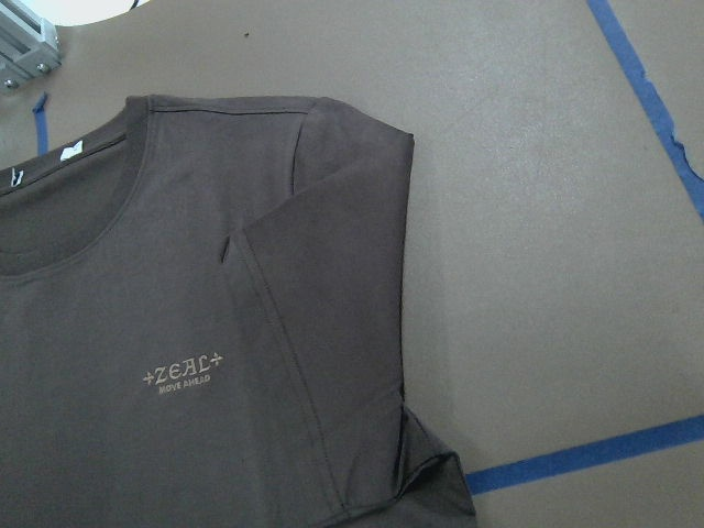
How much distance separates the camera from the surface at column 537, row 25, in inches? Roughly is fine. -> Approximately 12in.
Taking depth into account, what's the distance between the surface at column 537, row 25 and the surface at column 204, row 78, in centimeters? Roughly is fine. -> That's roughly 23cm.
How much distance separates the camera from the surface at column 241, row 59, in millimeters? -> It's roughly 366mm from the lens.
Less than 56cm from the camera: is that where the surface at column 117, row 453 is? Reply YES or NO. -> YES
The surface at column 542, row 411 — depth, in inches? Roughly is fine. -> Roughly 10in.
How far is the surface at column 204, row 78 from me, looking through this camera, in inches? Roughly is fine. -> Maybe 15in.
